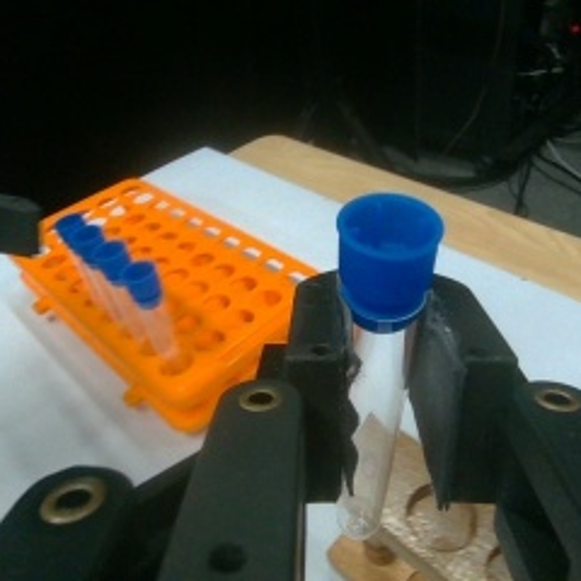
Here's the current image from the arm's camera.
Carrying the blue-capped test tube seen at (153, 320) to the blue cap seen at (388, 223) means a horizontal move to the right in the frame.
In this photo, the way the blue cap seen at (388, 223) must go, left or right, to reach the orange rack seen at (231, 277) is left.
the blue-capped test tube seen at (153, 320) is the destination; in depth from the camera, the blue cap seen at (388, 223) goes farther
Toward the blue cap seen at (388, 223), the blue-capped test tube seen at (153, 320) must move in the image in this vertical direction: up.
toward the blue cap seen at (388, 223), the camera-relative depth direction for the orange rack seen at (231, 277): closer
